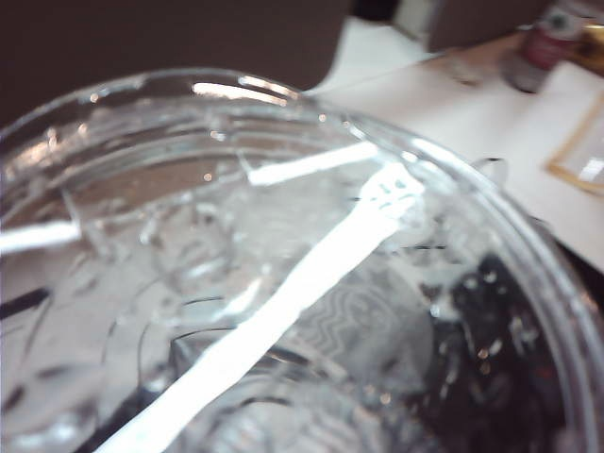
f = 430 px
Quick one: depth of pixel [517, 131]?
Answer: It's roughly 66.2 centimeters from the lens.
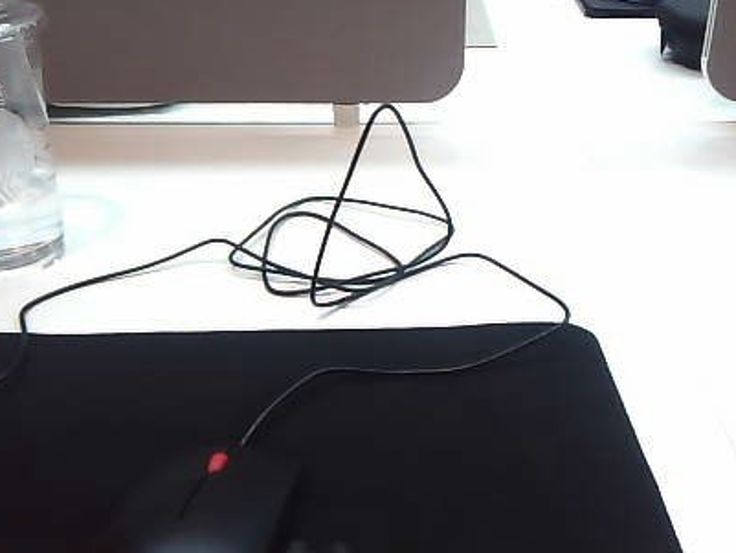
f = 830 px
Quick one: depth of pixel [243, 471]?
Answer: It's roughly 31.2 centimeters from the lens.
